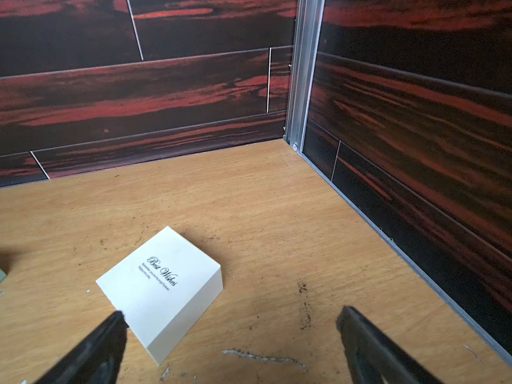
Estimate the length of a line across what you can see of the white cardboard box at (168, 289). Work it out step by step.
Physical size ~ 8.5 cm
Endpoints: (137, 248), (194, 322)
Size in pixels = sqrt((194 - 137)**2 + (322 - 248)**2) = 93 px
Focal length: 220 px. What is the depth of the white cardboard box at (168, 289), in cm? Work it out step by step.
Distance from the camera = focal length * physical size / size in pixels = 220 * 8.5 / 93 = 20.1 cm
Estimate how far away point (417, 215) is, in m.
0.273
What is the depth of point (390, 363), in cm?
6.9
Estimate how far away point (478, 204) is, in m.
0.215
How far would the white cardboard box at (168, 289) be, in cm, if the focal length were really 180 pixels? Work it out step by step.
Distance from the camera = focal length * physical size / size in pixels = 180 * 8.5 / 93 = 16.5 cm
